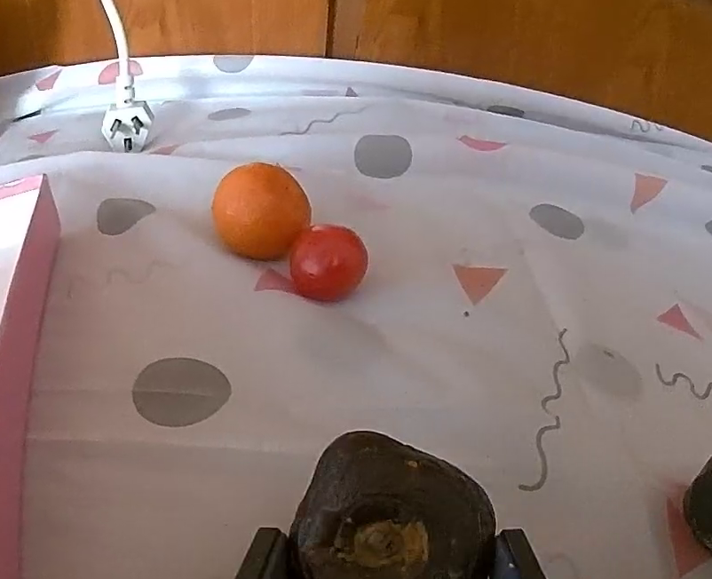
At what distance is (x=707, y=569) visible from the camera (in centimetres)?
12.1

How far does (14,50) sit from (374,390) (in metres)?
0.456

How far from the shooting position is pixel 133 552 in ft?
0.370

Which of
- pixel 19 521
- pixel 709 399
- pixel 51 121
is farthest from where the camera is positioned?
pixel 51 121

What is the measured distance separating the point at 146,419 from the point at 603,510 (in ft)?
0.446

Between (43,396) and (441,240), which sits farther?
(441,240)

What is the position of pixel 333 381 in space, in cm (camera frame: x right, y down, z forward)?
(-0.7, 2.8, 16.7)

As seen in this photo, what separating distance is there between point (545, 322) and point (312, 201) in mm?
122

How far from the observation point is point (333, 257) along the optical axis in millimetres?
194

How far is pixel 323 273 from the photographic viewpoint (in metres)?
0.193

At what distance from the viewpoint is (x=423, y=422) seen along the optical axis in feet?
0.518

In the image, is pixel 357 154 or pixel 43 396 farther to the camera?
pixel 357 154

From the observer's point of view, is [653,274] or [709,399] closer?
[709,399]

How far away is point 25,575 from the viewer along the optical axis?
0.336 feet

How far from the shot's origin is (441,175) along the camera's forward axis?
0.291m

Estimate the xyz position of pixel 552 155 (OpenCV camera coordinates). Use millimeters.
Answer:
(110, -81, 294)

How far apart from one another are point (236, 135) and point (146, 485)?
25.3cm

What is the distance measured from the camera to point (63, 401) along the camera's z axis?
14.8 centimetres

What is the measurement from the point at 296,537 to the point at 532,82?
42.5 centimetres

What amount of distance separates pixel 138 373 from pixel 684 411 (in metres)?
0.195

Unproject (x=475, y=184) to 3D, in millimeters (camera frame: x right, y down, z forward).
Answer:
(64, -59, 291)

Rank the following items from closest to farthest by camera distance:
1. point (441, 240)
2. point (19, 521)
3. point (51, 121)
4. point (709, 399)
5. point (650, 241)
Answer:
point (19, 521) < point (709, 399) < point (441, 240) < point (650, 241) < point (51, 121)

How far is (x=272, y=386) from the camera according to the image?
0.531 feet
